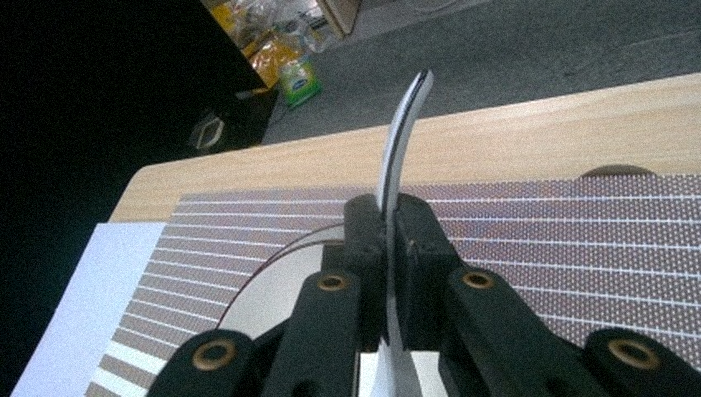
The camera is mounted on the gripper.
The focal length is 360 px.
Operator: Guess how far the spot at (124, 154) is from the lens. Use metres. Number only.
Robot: 1.126
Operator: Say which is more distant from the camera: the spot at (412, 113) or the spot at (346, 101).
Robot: spot at (346, 101)
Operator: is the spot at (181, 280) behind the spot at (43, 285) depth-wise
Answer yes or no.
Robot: no
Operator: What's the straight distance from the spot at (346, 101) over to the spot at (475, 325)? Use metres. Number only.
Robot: 1.380
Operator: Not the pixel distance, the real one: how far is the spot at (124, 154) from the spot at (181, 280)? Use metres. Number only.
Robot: 1.008
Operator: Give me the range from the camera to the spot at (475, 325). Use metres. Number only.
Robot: 0.059
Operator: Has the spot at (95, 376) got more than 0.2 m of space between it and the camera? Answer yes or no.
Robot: yes
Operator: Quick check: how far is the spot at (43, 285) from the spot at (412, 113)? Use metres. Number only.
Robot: 1.174
